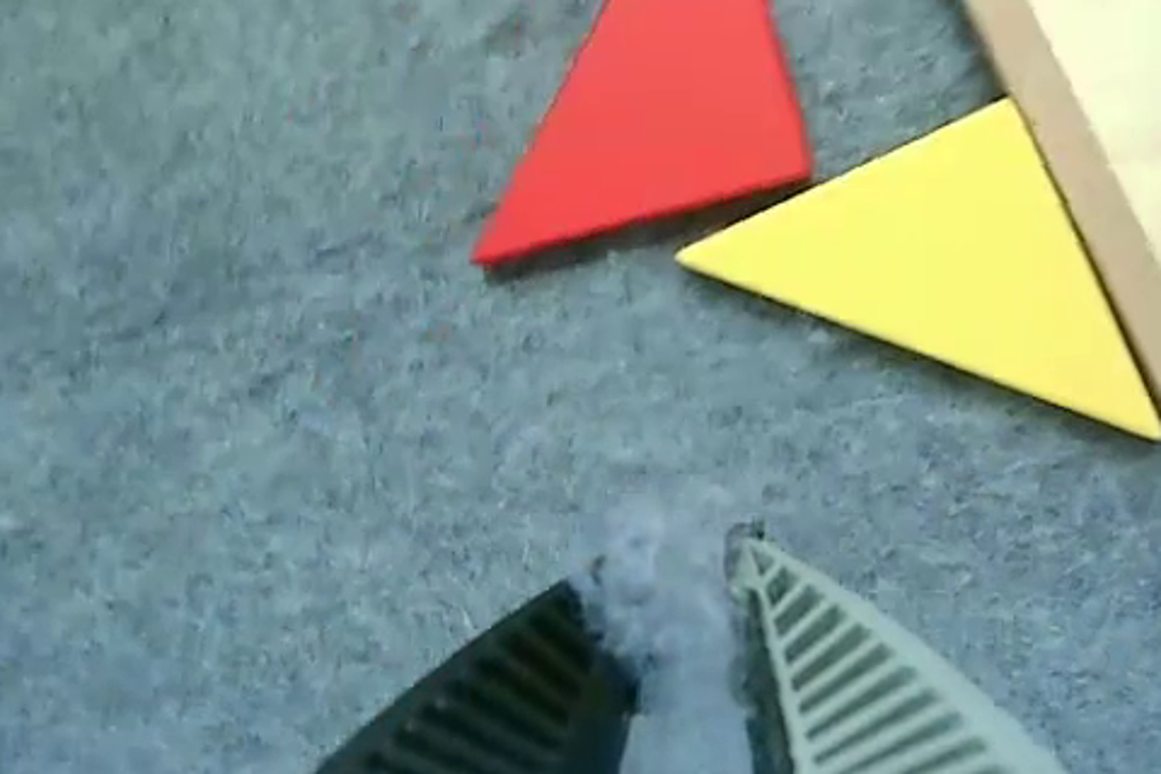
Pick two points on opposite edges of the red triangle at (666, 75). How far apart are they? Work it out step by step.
Physical size ≈ 4.5 cm
Edges: (588, 35), (808, 150)
Size in the image = sqrt((808 - 588)^2 + (150 - 35)^2) = 248 px
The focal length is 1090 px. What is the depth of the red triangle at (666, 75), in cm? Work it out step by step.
Distance from the camera = focal length * physical size / size in the image = 1090 * 4.5 / 248 = 19.8 cm
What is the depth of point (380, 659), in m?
0.23
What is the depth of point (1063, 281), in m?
0.19
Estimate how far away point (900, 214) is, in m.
0.20
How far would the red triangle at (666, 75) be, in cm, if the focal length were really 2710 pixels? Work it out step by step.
Distance from the camera = focal length * physical size / size in the image = 2710 * 4.5 / 248 = 49.2 cm
